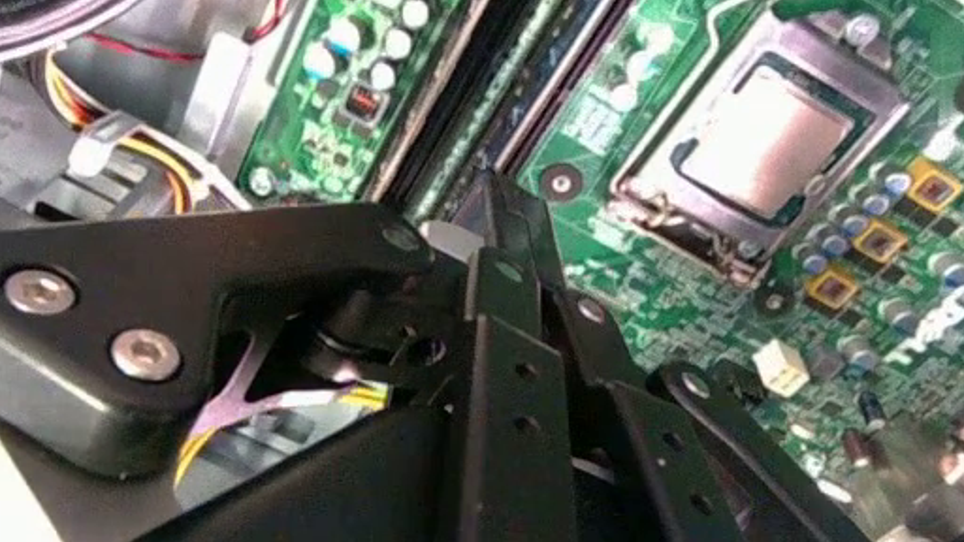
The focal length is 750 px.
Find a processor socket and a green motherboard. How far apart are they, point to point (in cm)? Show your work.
Processor socket: at (725, 175), depth ≈ 19.7 cm
Green motherboard: at (789, 175), depth ≈ 19.5 cm
Difference across the image ≈ 1.6 cm
Depth difference = 19.7 − 19.5 = 0.2 cm
Total distance = √(difference across the image² + depth difference²) = √(1.6² + 0.2²) = 1.6 cm
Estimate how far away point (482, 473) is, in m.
0.075
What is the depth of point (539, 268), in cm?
14.2
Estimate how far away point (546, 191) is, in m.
0.210
